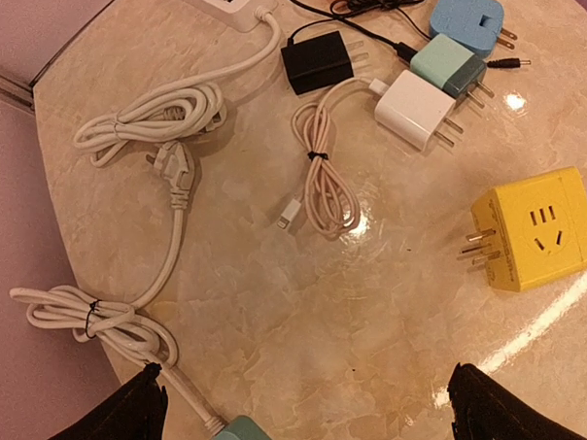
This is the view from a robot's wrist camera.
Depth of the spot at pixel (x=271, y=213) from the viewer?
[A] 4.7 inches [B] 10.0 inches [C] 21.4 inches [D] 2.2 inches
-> [B]
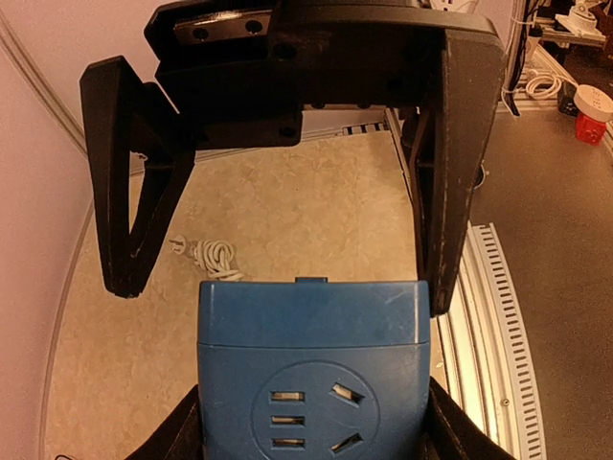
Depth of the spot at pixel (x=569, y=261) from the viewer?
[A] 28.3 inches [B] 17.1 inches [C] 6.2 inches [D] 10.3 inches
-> [B]
